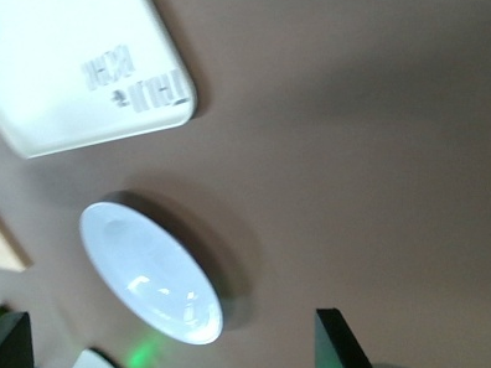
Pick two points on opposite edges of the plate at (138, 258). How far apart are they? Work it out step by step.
Actual span ≈ 21.6 cm
Opposite edges: (86, 208), (216, 337)
Span in the image = √((216 - 86)² + (337 - 208)²) = 183 px
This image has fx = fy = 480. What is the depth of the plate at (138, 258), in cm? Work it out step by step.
Depth = focal length · actual span / span in the image = 480 · 21.6 / 183 = 56.7 cm
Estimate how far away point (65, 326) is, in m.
1.049
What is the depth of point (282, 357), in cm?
56.2
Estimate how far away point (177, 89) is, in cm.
42.2
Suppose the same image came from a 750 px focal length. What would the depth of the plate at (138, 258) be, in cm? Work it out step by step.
Depth = focal length · actual span / span in the image = 750 · 21.6 / 183 = 88.5 cm
